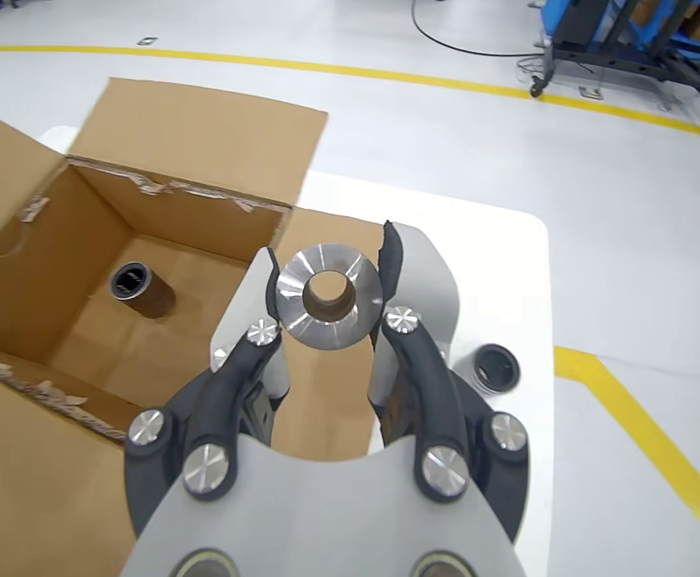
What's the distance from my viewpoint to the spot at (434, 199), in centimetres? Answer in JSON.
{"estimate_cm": 51.0}
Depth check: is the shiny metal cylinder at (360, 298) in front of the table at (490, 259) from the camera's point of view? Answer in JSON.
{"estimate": true}
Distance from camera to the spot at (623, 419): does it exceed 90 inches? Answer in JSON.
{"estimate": false}
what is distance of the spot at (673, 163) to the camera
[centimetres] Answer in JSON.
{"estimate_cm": 140.0}
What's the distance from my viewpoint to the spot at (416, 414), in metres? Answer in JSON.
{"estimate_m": 0.073}
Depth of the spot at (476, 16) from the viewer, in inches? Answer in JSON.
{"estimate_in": 82.2}
